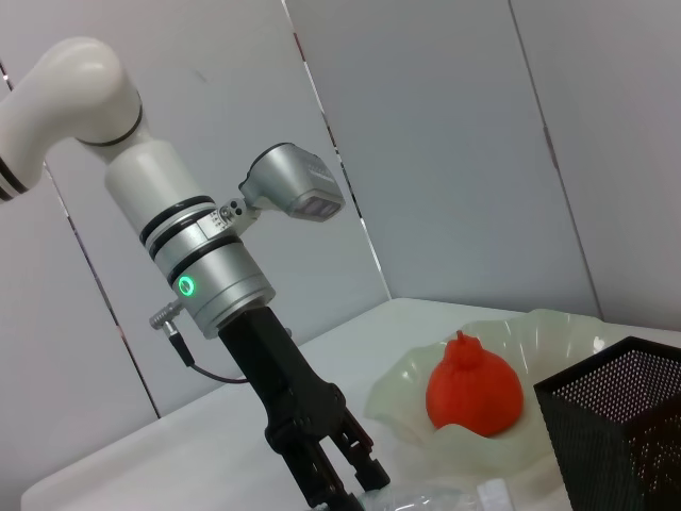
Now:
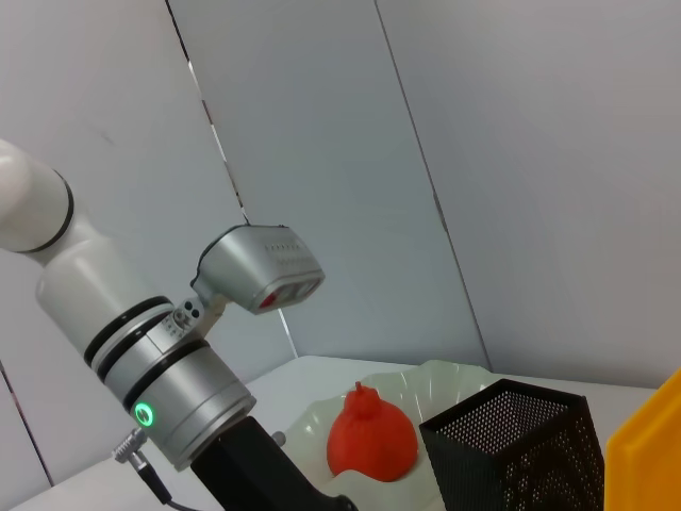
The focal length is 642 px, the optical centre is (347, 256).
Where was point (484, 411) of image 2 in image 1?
[607, 371]
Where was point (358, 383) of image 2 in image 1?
[459, 332]
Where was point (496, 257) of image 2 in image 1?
[614, 197]
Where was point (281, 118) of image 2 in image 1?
[376, 49]
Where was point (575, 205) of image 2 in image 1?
out of view
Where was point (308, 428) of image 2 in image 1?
[405, 374]
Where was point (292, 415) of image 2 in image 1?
[388, 361]
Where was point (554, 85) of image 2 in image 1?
out of view
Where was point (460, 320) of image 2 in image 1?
[569, 266]
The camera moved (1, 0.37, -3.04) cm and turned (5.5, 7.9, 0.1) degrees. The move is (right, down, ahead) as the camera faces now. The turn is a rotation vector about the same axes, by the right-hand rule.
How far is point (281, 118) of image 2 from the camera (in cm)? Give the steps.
Match in image 1: (376, 49)
Lens distortion: small
Without the rotation = (376, 49) rotated by (-5.5, -7.9, -0.1) degrees = (287, 115)
Disparity in x = 287 − 281 = 6 px, too small to triangulate
Depth by eye ≈ 89.4 cm
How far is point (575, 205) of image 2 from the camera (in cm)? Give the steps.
Match in image 1: out of view, so can't triangulate
Depth by eye ≈ 61.1 cm
